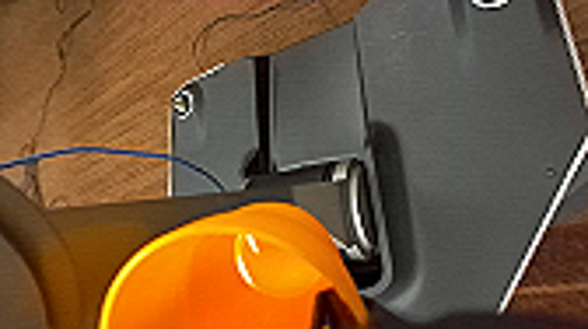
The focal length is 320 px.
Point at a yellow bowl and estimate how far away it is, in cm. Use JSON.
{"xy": [232, 271], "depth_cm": 15.9}
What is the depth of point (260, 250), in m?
0.153
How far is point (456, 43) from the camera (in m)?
0.399
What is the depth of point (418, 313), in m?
0.365
